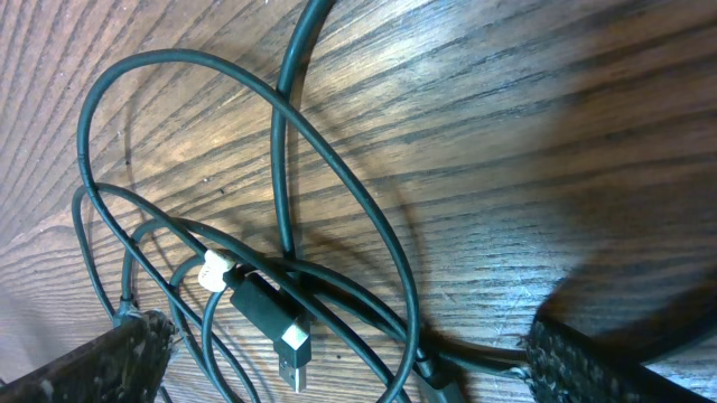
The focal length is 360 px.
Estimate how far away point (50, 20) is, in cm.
13.5
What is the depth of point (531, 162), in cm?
8.0
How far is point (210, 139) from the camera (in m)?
0.122
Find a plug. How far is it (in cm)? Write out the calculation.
Position in the image: (267, 307)
Endpoints: (262, 333), (298, 309)
Size in pixels = √((298 − 262)² + (333 − 309)²) = 43 px
Physical size ≈ 1.4 cm
Depth = focal length × physical size / size in pixels = 360 × 1.4 / 43 = 11.7 cm
